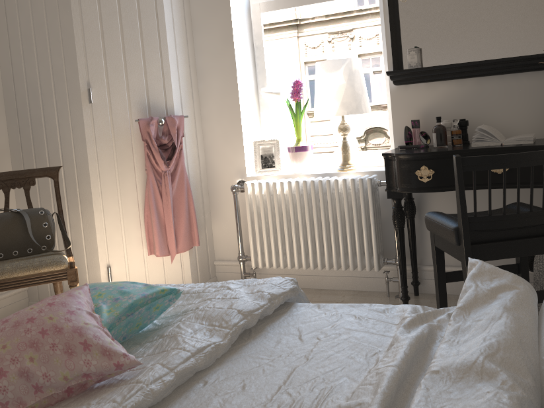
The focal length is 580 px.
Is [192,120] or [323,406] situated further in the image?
[192,120]

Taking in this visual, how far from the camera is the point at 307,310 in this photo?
1755 mm

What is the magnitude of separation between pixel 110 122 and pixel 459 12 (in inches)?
79.7

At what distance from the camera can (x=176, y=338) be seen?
1.47 meters

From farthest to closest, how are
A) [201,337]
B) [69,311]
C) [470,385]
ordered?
[201,337] > [69,311] > [470,385]

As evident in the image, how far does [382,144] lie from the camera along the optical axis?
11.5 feet

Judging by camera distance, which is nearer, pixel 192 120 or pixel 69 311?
pixel 69 311

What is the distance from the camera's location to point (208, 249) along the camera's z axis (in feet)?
12.4

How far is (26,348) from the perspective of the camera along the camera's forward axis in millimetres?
1261

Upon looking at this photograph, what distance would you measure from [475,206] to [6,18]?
9.52ft

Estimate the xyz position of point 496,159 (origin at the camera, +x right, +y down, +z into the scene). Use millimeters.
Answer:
(805, -158, 2060)

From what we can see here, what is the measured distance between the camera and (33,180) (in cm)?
320

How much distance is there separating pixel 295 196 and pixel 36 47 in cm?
175

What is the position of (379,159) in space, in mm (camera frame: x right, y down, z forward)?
(650, -273, 3516)

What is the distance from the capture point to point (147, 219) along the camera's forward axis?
135 inches

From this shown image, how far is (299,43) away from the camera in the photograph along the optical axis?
11.9 ft

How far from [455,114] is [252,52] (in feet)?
4.62

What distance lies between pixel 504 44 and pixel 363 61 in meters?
0.86

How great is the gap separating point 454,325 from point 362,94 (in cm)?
212

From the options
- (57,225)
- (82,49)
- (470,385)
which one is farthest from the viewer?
(57,225)

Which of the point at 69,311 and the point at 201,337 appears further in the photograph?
the point at 201,337

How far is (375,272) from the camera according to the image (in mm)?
3389

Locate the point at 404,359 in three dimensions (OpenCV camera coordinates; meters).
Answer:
(0.28, 0.32, 1.25)
